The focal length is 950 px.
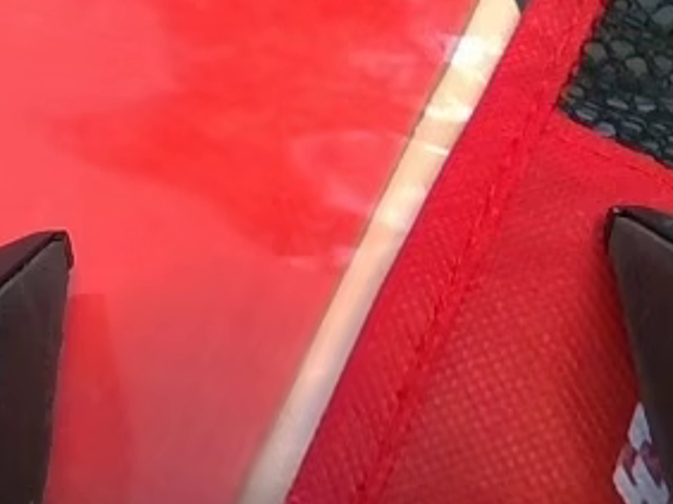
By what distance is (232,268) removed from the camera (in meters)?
0.131

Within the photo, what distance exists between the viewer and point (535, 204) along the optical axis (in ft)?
0.429

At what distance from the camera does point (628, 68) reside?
0.143 m

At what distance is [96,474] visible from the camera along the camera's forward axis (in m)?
0.120

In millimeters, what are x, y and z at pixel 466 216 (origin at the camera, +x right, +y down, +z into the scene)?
(17, -5, 128)

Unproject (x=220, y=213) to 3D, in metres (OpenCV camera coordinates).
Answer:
(-0.017, -0.006, 0.134)

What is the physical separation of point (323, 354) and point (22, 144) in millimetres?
57

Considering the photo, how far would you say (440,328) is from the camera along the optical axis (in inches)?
4.80

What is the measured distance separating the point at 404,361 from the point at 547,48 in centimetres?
5.3

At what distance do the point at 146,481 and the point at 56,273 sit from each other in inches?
1.13

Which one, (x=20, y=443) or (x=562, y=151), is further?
(x=562, y=151)

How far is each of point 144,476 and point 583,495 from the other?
5.4 centimetres

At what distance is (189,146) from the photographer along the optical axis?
13.9 centimetres

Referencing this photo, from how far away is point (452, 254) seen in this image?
12.6cm

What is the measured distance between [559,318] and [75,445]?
6.5cm

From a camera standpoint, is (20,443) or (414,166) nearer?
(20,443)

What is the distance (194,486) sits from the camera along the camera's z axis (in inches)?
4.68

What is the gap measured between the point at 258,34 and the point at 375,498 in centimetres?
7.4

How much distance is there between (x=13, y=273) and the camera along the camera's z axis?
103 mm

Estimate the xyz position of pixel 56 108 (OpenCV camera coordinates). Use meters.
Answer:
(-0.044, -0.022, 0.144)

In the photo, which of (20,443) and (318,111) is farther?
(318,111)
